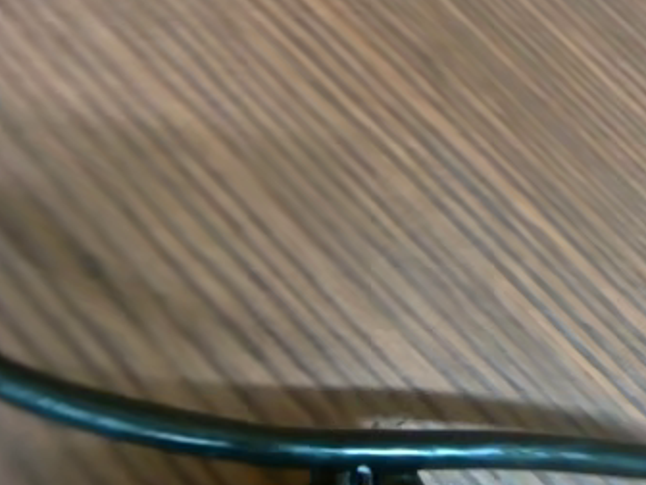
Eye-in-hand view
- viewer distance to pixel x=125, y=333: 0.10 m
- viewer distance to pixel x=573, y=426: 0.11 m
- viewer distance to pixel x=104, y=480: 0.10 m
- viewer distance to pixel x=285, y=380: 0.10 m
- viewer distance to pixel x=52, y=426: 0.10 m
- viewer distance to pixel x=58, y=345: 0.10 m
